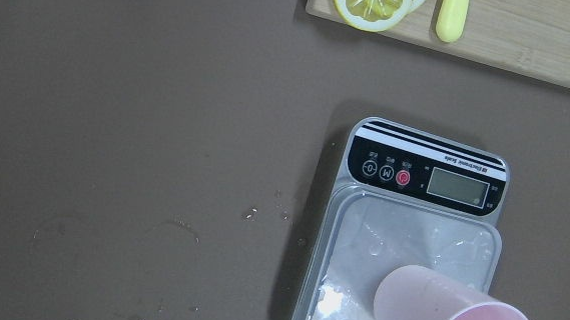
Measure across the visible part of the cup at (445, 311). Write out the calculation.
True size ~ 9.4 cm
Edge pixels: (374, 311), (519, 311)
Apparent size = 519 - 374 = 145 px
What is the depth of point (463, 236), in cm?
35.5
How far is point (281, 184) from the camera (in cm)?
35.9
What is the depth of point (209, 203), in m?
0.35
